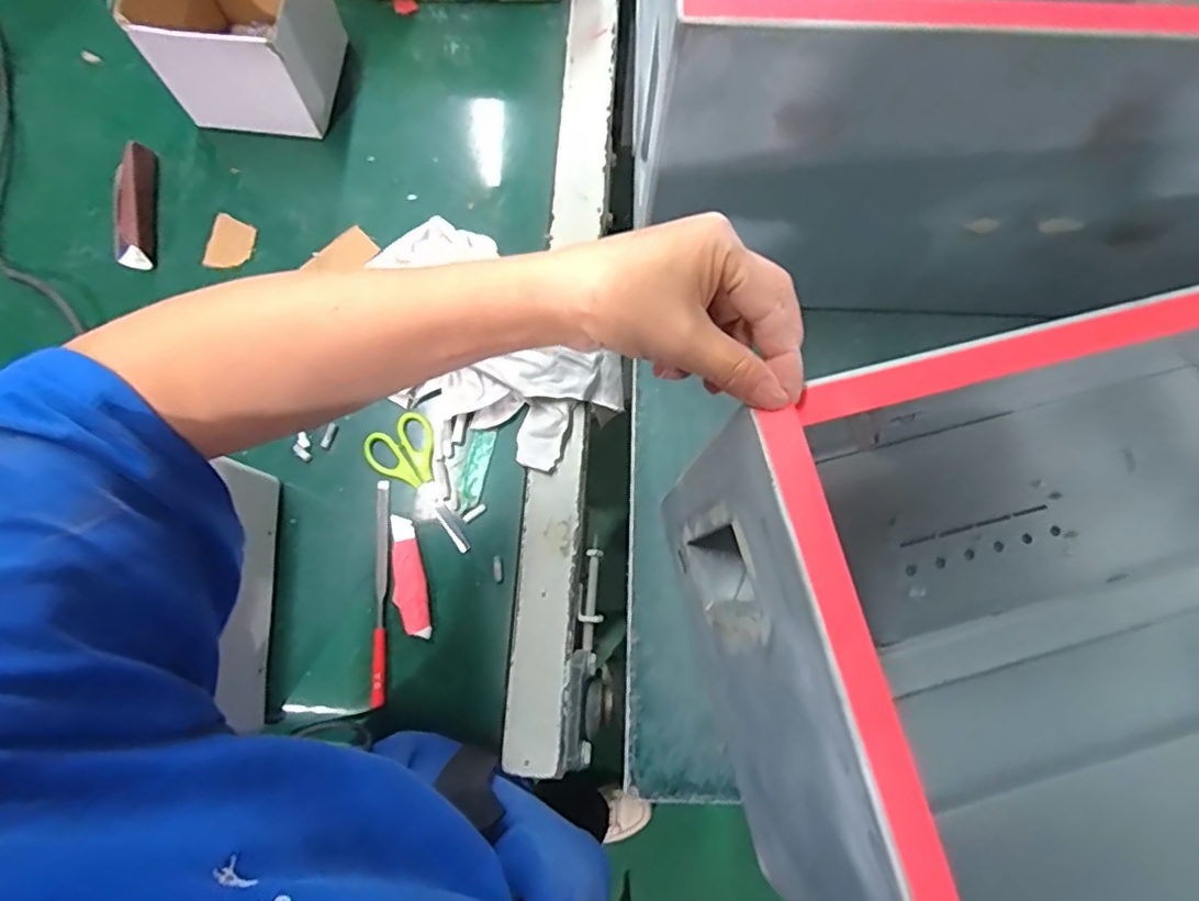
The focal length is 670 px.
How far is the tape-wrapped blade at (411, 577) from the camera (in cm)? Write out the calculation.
Edges: (402, 516), (414, 637)
True size across the view: about 10.1 cm
Size in the image = sqrt((414 - 402)^2 + (637 - 516)^2) = 122 px
Depth = focal length * true size / size in the image = 670 * 10.1 / 122 = 55.5 cm
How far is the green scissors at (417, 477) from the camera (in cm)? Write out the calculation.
Edges: (413, 412), (460, 553)
True size across the view: about 13.0 cm
Size in the image = sqrt((460 - 413)^2 + (553 - 412)^2) = 149 px
Depth = focal length * true size / size in the image = 670 * 13.0 / 149 = 58.5 cm
